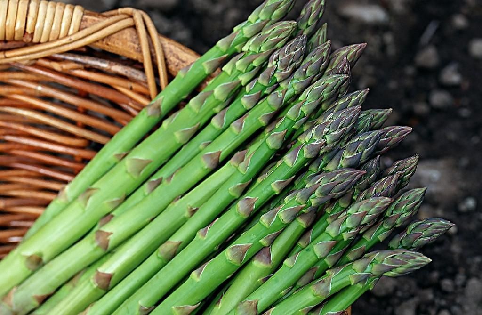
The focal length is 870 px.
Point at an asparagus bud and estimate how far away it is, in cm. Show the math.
Pixel: (421, 233)
Endpoints: (388, 246), (450, 222)
Span in the image = sqrt((450 - 388)**2 + (246 - 222)**2) = 66 px
Physical span ~ 3.3 cm
Depth = focal length * physical span / span in the image = 870 * 3.3 / 66 = 43.5 cm
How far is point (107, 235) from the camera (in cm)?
46.4
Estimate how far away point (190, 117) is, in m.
0.470
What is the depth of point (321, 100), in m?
0.444
